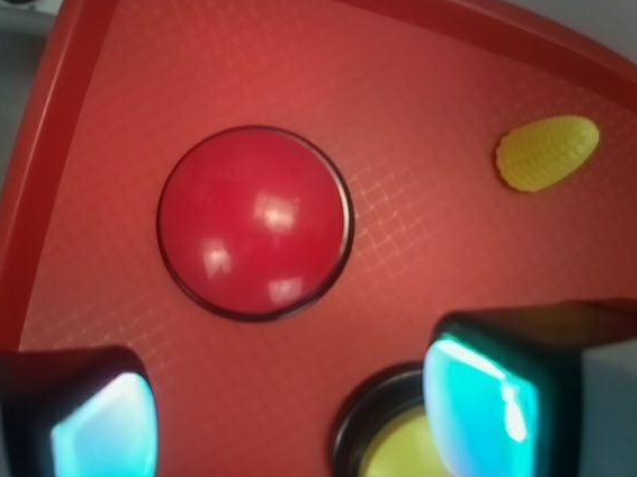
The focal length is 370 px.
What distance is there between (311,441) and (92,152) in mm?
167

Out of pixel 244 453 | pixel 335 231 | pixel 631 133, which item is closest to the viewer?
pixel 335 231

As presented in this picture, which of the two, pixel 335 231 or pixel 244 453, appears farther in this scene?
pixel 244 453

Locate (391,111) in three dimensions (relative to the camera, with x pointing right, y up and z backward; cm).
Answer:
(3.5, 6.0, -17.7)

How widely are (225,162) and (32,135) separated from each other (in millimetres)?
88

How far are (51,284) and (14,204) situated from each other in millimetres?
39

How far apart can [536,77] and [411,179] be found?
87mm

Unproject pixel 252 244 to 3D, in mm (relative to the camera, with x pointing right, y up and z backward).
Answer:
(-24, -2, -135)

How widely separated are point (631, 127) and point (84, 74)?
0.281 m

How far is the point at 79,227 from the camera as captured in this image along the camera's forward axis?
15.8 cm

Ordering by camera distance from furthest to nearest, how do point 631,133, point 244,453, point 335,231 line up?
1. point 631,133
2. point 244,453
3. point 335,231

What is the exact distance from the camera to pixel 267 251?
0.136m

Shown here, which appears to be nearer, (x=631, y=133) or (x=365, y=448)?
(x=365, y=448)

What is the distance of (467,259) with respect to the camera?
0.181 m

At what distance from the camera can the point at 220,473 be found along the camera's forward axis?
16.6 centimetres

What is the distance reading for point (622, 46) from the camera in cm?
19.4

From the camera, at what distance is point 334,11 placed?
0.570ft

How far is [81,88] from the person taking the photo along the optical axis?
0.512 feet

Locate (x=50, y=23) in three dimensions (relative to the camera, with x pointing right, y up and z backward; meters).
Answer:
(-0.130, 0.105, -0.160)

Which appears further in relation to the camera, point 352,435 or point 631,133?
point 631,133

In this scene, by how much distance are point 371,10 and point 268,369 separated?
6.99 inches

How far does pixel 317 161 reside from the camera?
14.2cm

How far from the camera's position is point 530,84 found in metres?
0.187
